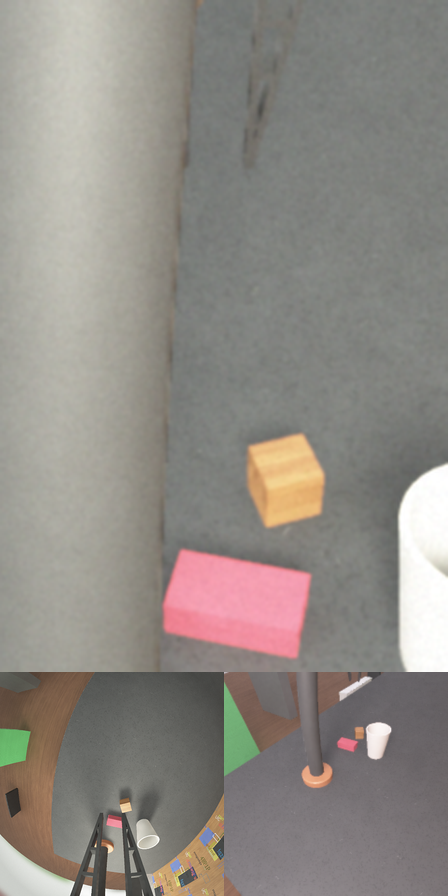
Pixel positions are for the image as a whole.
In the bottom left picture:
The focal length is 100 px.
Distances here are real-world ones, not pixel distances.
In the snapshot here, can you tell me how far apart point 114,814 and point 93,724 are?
0.954 feet

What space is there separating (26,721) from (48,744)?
1.904 ft

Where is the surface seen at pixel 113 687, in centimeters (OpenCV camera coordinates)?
(0.4, -29.0, 19.5)

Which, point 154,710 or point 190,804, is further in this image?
point 190,804

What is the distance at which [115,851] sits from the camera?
40.2 centimetres

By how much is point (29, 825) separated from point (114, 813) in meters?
2.040

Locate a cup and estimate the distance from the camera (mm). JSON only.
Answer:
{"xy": [145, 832], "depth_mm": 259}

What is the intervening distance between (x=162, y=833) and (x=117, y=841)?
0.196 m

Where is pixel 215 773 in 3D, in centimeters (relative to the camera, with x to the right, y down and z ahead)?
(44.3, -4.5, 25.6)

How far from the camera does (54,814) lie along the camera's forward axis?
0.347 meters

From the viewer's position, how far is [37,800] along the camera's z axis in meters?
1.116

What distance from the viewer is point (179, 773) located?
0.270m

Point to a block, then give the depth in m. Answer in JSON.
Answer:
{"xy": [114, 821], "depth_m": 0.312}

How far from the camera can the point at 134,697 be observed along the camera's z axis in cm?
20.6

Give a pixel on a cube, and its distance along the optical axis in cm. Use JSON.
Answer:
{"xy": [125, 805], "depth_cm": 28.0}

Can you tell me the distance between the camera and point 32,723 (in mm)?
783

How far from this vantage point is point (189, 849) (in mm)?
375

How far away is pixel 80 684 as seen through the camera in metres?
0.644

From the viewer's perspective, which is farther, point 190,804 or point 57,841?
point 57,841

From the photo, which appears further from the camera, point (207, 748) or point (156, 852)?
point (156, 852)
